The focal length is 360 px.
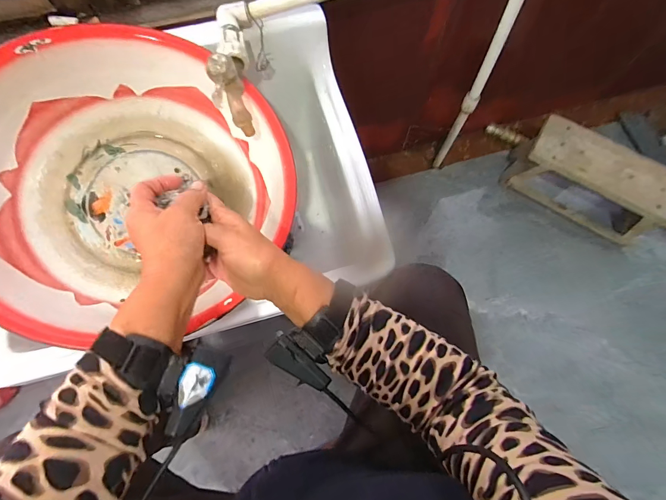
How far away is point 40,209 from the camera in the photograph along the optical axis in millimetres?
477

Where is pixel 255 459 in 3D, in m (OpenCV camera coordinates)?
(-0.169, 0.458, 0.808)

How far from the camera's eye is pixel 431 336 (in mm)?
347

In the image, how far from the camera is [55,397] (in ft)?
0.837

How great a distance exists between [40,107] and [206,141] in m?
0.206

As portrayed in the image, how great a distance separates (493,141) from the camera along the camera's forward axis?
3.501ft

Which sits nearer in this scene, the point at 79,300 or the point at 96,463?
the point at 96,463

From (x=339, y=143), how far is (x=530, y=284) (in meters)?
0.694

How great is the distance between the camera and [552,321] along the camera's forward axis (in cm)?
87.2

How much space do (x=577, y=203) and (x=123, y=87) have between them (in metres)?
1.153

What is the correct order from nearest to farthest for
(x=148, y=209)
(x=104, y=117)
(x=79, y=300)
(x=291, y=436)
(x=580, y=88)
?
(x=148, y=209) < (x=79, y=300) < (x=104, y=117) < (x=291, y=436) < (x=580, y=88)

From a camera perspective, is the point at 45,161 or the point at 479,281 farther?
the point at 479,281

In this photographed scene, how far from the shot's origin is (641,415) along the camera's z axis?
0.842 meters

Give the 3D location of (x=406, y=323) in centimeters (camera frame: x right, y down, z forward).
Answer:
(7.2, 7.1, 35.4)

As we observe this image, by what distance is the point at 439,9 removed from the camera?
0.590m

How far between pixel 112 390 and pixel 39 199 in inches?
14.30

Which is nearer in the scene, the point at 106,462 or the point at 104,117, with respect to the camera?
the point at 106,462

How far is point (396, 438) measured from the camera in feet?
1.375

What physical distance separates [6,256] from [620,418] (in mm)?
1192

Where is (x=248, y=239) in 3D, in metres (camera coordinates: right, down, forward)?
(-0.081, -0.011, 0.343)

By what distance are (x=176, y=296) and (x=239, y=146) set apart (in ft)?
1.022

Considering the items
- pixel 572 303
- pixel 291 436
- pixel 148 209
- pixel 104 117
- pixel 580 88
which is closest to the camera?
pixel 148 209

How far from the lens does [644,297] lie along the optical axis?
0.894 m
